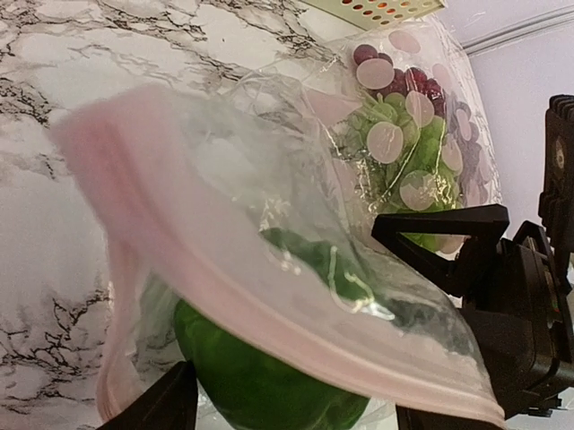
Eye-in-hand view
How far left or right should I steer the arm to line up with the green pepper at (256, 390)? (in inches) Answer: That's 0.5 inches left.
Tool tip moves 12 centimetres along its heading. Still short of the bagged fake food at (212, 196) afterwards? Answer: no
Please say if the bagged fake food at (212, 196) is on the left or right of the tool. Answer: Easy: left.
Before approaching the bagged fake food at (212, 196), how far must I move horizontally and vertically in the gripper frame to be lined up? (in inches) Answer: Go 1.5 inches left and 1.7 inches up.
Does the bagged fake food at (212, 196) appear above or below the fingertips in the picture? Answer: The bagged fake food at (212, 196) appears above the fingertips in the picture.
